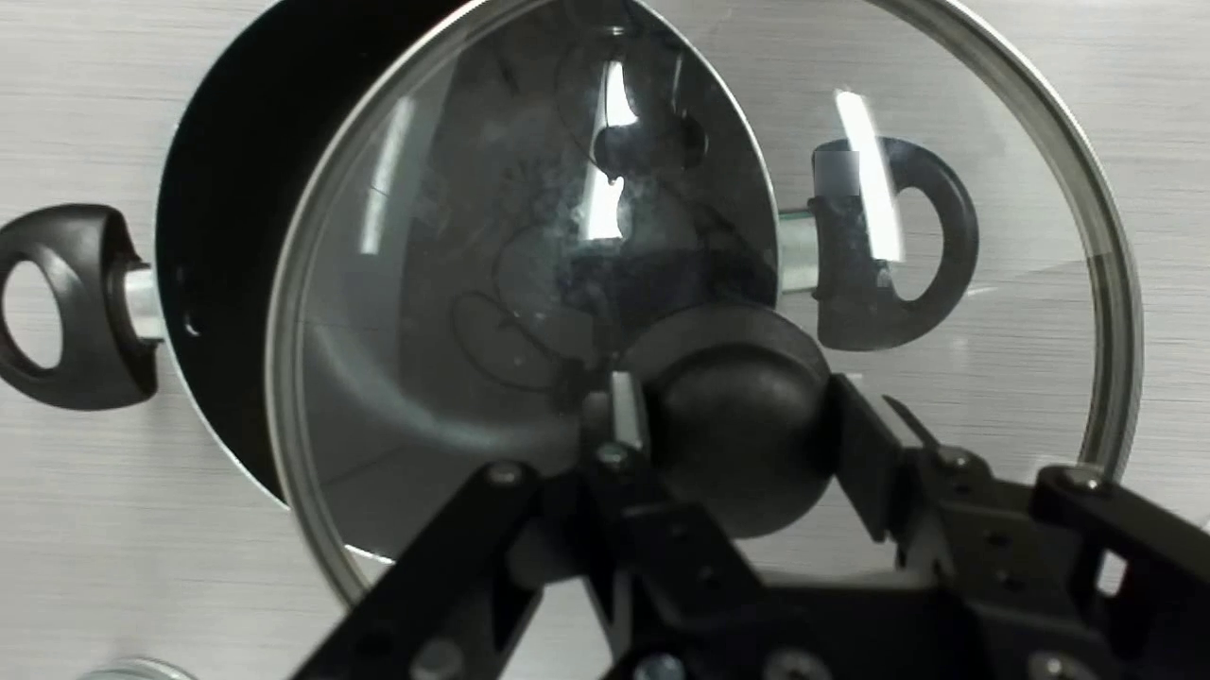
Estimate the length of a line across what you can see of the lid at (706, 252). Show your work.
Actual size ≈ 24.5 cm
Edges: (270, 325), (1106, 186)
Size in pixels = √((1106 − 270)² + (325 − 186)²) = 847 px
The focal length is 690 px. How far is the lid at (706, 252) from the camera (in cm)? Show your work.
Depth = focal length × actual size ÷ size in pixels = 690 × 24.5 ÷ 847 = 20.0 cm
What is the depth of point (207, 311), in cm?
29.3
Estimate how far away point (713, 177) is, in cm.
20.1
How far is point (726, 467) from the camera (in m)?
0.16
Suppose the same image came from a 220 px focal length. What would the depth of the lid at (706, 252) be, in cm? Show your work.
Depth = focal length × actual size ÷ size in pixels = 220 × 24.5 ÷ 847 = 6.4 cm
